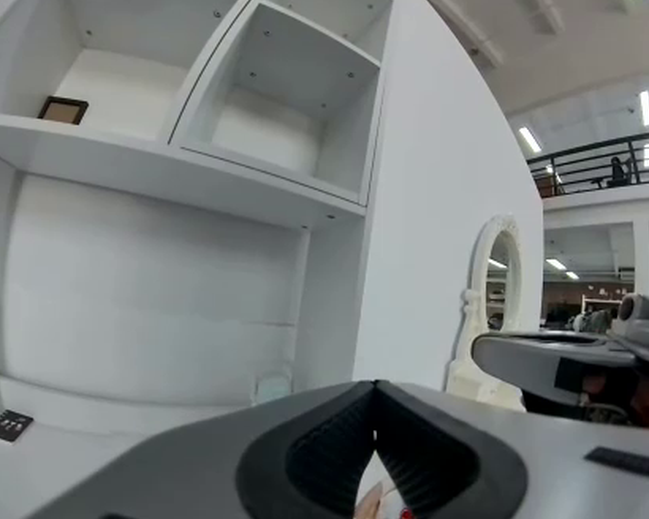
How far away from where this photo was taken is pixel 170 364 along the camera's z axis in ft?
1.48

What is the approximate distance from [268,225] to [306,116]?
30.7 cm

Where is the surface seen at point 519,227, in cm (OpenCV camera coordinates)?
(108.8, -19.5, 106.5)

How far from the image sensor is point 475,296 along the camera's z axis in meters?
0.84

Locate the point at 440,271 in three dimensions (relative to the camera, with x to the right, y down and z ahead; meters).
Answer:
(0.428, 0.043, 0.812)

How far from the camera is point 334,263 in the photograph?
0.44m

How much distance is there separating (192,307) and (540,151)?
248.12 inches

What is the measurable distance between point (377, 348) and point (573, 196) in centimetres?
374.8

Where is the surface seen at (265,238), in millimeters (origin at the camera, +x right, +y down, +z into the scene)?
(-137, -49, 553)

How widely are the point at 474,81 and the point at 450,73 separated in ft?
0.96

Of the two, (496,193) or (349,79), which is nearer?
(349,79)

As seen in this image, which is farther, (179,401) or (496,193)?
(496,193)

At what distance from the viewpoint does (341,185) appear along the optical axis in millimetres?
431

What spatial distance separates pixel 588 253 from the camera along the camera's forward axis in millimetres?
3457

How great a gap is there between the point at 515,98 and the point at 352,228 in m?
5.31

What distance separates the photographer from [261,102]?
0.53 meters

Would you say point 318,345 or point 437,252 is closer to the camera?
point 318,345

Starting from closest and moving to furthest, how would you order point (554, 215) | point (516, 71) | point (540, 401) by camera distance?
point (540, 401), point (554, 215), point (516, 71)

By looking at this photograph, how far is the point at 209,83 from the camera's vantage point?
0.28 m

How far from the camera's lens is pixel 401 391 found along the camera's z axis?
3.53 inches

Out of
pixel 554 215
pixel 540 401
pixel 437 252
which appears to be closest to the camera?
pixel 540 401

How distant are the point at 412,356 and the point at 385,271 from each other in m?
0.32

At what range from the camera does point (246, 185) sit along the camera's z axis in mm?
322
